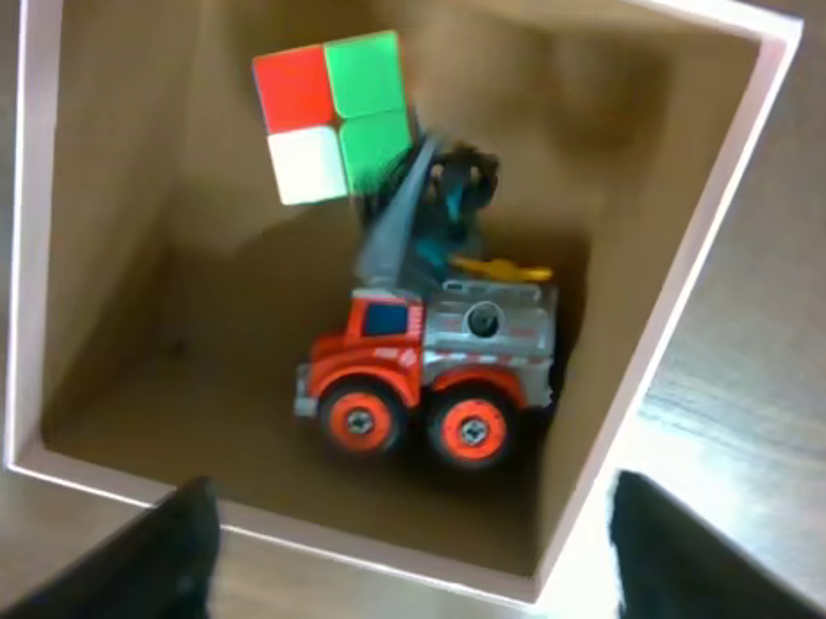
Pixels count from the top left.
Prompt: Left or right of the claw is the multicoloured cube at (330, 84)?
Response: Left.

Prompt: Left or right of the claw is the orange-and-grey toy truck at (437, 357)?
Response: Right.

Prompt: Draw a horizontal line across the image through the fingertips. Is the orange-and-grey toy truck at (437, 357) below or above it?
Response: Above.

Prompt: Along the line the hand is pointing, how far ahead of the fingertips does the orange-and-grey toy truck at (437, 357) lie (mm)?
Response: 121 millimeters.

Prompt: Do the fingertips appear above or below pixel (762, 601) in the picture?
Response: Above.

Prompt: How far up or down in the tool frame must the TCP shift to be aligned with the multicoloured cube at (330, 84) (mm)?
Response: Up by 55 millimeters.

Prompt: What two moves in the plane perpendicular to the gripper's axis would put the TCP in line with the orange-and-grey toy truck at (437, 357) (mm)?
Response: Right by 14 millimeters, then down by 43 millimeters.

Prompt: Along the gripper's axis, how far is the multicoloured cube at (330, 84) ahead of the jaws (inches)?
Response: 5.4 inches.

